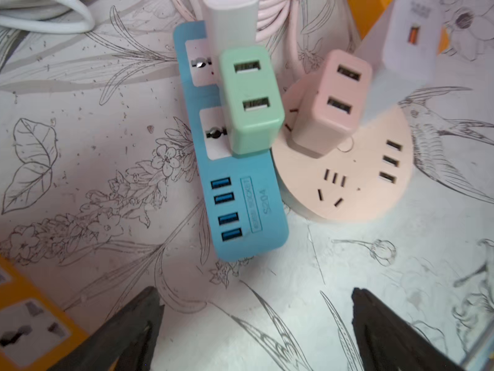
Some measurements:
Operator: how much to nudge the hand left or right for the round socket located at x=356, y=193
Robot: From here, 6.8cm right.
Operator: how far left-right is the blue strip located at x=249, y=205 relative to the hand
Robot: About 0.5cm left.
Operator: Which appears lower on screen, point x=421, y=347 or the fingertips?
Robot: Point x=421, y=347 is lower in the photo.
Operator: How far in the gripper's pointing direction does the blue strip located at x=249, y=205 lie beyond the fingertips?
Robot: I'd say 4.8cm.
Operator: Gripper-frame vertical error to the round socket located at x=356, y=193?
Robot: 1.7cm up relative to the gripper axis.
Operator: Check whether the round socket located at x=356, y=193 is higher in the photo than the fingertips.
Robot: Yes.
